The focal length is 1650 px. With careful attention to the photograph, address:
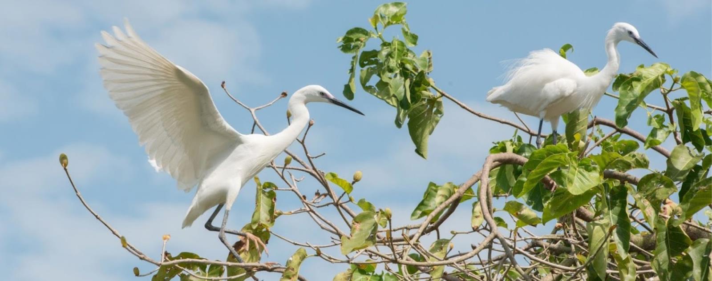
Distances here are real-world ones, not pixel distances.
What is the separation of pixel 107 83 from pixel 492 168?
2108mm

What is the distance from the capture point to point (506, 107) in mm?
11867

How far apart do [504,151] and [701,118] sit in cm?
143

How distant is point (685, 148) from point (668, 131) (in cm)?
246

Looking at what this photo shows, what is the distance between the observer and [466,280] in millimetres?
7051

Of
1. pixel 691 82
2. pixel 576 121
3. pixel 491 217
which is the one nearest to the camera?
pixel 491 217

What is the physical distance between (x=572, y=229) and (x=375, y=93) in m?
1.49

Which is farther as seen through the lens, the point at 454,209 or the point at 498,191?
the point at 498,191

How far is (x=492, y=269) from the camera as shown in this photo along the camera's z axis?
7.62 metres

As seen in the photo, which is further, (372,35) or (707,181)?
(372,35)

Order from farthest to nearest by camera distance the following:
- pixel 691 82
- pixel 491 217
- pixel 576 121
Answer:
pixel 576 121, pixel 691 82, pixel 491 217

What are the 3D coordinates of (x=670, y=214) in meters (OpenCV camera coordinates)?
(1.34, 0.31, 6.99)

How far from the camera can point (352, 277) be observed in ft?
24.1

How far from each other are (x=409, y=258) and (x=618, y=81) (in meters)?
2.39

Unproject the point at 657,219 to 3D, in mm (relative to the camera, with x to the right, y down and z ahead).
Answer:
(1181, 311, 6434)

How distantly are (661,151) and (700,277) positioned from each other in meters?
2.39

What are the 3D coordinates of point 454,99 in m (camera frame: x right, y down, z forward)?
(0.54, -0.23, 9.09)

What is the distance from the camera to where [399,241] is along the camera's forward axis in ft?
24.7

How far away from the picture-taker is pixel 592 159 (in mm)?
6160

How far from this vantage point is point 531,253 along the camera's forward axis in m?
8.23

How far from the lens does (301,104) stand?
32.0 feet

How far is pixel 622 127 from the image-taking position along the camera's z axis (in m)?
8.02

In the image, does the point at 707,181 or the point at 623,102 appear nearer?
the point at 707,181
